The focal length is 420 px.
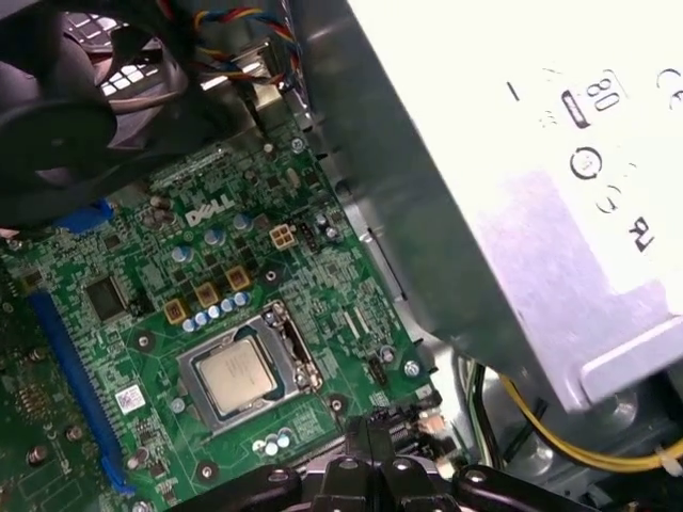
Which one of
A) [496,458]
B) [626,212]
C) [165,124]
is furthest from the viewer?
[496,458]

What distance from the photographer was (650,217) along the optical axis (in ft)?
0.27

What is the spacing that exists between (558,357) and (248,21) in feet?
0.55

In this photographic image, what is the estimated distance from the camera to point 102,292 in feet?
0.72

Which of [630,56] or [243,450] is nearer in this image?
[630,56]

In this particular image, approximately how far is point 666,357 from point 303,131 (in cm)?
19.6

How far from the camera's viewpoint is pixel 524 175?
82 mm

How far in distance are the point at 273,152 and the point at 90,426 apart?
0.17 metres

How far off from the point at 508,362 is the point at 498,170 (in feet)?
0.15

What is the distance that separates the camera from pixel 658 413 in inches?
8.84

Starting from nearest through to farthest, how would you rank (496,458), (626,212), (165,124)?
(626,212), (165,124), (496,458)

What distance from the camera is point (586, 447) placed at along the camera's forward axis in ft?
0.74

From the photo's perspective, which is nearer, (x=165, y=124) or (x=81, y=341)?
(x=165, y=124)

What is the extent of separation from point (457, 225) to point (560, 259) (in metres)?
0.02

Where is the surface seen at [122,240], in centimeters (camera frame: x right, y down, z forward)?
(-11.6, -1.1, 22.4)

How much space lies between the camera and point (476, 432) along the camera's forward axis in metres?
0.21

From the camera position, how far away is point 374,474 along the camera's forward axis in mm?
105

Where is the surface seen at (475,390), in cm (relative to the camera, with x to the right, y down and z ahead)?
(6.7, 6.4, 20.9)

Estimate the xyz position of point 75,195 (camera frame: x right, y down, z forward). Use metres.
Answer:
(-0.106, -0.027, 0.168)

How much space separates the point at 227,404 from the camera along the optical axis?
21.3 cm

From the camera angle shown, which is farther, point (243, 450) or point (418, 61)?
point (243, 450)

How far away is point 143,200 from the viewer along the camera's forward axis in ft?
0.72

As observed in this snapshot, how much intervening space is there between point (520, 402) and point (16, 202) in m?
0.22
